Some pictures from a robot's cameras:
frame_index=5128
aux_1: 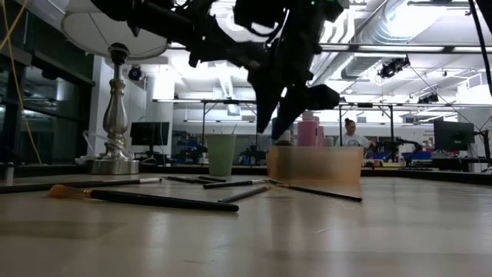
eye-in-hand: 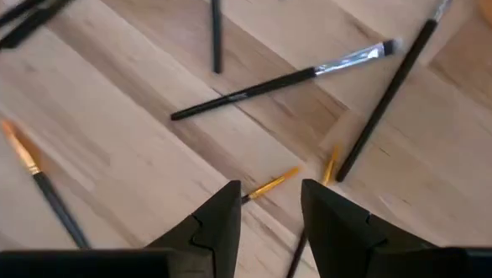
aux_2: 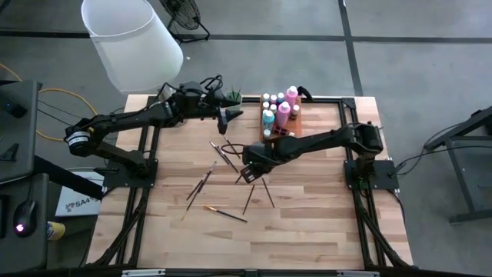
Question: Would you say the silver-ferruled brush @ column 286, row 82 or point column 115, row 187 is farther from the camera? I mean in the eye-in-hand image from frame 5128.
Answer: point column 115, row 187

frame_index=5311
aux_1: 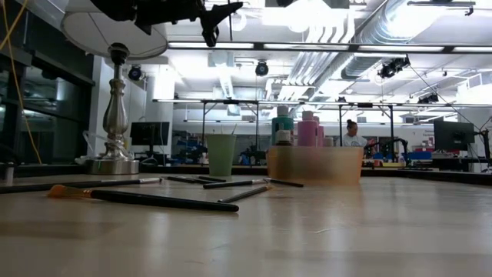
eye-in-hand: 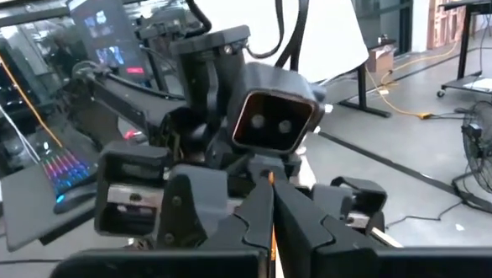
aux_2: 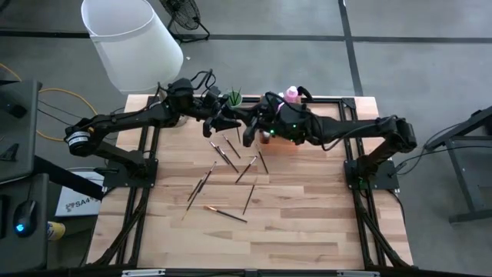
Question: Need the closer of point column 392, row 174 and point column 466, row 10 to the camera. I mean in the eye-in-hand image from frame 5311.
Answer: point column 392, row 174

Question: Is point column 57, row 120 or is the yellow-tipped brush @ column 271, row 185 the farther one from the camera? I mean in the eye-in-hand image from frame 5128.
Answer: point column 57, row 120

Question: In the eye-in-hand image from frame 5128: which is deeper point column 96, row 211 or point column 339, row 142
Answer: point column 96, row 211

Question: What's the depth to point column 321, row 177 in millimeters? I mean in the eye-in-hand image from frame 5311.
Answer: about 2199 millimetres

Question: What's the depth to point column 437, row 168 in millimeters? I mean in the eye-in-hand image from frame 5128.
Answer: about 158 millimetres

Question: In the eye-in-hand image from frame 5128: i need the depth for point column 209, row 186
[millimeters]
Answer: about 196 millimetres

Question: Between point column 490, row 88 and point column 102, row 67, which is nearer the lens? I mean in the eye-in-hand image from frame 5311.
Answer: point column 102, row 67

